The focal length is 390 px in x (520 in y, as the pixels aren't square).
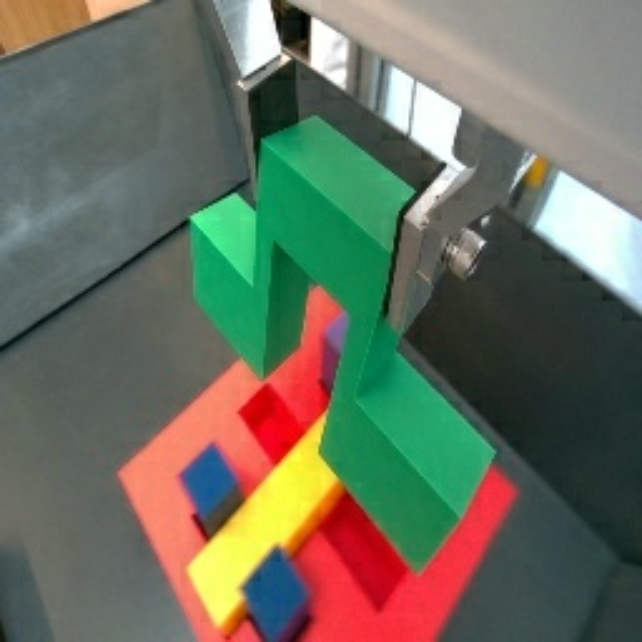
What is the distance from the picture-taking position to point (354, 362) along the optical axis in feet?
0.503

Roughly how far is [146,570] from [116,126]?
39.3 cm

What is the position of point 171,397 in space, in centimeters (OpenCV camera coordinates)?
(-14.9, 6.1, 41.0)

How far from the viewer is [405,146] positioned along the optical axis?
0.385 m

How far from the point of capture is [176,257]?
19.79 inches

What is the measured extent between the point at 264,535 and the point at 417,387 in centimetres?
15.5

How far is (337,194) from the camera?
0.440ft

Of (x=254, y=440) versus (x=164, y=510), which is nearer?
(x=164, y=510)

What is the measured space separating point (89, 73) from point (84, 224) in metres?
0.141

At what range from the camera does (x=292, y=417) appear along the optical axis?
0.361 m

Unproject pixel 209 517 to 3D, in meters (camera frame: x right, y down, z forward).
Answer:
(-0.068, 0.097, 0.254)

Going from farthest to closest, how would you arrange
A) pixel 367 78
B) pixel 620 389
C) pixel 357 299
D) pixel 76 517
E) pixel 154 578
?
pixel 367 78, pixel 76 517, pixel 154 578, pixel 620 389, pixel 357 299

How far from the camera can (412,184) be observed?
393 mm

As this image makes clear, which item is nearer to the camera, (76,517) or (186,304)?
(76,517)

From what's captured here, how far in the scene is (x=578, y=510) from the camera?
356mm

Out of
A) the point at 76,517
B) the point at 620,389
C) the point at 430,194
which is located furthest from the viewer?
the point at 76,517

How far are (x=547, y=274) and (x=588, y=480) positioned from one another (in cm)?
14.5

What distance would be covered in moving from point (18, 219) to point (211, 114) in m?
0.256

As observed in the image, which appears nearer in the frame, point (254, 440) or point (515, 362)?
point (254, 440)

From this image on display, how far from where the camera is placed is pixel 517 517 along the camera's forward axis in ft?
1.173

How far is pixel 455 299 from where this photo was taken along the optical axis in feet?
1.283

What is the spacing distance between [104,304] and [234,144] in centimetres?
24.3

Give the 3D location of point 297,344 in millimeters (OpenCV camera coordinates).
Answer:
(-9, 10, 221)
